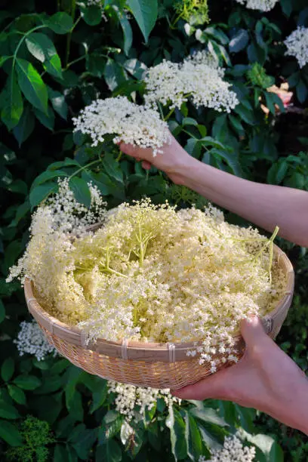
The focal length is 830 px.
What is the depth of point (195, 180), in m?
1.31
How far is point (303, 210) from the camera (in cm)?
125.1
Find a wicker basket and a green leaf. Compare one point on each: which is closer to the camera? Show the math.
Wicker basket: pixel (145, 355), depth ≈ 100.8 cm
Green leaf: pixel (32, 84), depth ≈ 136.0 cm
Compare the depths: 100.8 < 136.0
Answer: wicker basket
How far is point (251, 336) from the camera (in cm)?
103.5
